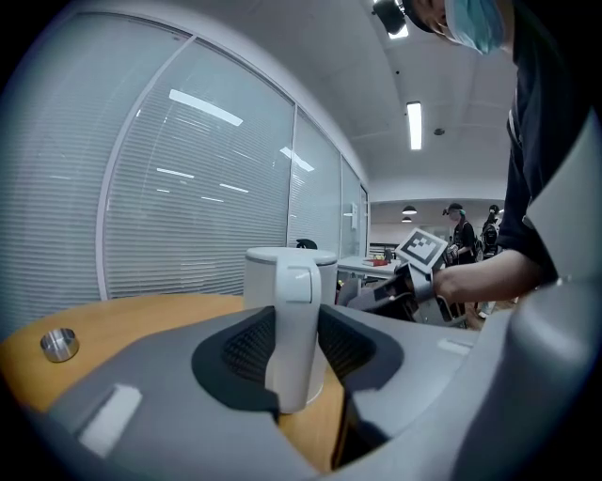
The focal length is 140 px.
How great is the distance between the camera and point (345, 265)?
155.0 centimetres

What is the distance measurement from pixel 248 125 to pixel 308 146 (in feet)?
2.303

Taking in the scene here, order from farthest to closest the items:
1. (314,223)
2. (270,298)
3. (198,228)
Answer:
(314,223) > (198,228) > (270,298)

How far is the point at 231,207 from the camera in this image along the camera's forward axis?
0.747m

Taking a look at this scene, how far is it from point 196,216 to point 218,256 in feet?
0.789

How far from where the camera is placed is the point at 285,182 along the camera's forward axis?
1074 mm

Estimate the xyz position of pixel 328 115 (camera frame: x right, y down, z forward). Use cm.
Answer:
(43.3, -188.7, 172.0)

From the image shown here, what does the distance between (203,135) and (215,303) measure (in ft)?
2.743

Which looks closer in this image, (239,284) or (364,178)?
(239,284)

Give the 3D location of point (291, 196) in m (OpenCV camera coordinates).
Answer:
(-0.073, -0.347, 1.123)

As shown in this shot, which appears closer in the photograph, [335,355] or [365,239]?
[335,355]

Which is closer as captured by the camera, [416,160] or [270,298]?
[270,298]

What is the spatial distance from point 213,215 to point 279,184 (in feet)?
1.810

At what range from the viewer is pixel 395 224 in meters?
4.119

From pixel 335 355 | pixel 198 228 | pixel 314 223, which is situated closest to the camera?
pixel 335 355

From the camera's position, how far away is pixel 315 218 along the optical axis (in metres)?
1.425

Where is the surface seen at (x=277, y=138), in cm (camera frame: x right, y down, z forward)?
(-18.1, -79.5, 97.2)

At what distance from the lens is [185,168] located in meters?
0.531

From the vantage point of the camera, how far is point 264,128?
87.2 cm

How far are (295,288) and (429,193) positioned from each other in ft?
14.678

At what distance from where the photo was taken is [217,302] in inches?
20.45

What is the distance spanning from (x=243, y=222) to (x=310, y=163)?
0.964 metres

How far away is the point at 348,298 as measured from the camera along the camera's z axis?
0.243 m
